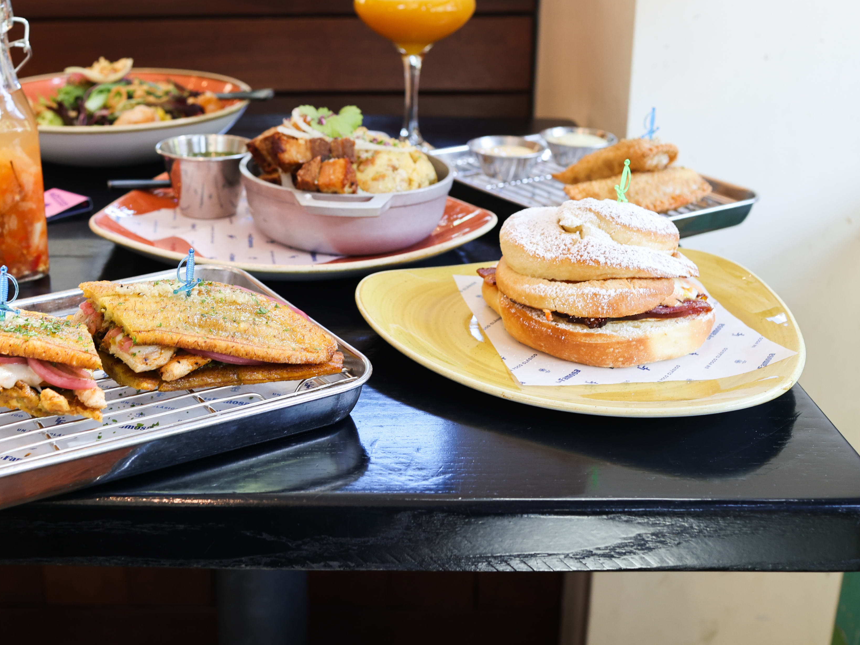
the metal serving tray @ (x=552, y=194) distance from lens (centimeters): 107
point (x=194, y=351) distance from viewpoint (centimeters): 71
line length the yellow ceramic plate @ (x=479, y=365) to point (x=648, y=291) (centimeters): 11
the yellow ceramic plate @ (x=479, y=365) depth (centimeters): 76
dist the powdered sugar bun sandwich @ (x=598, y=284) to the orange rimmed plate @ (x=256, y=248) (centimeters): 27
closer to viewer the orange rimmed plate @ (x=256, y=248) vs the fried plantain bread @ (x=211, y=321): fried plantain bread
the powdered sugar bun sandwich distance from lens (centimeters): 77
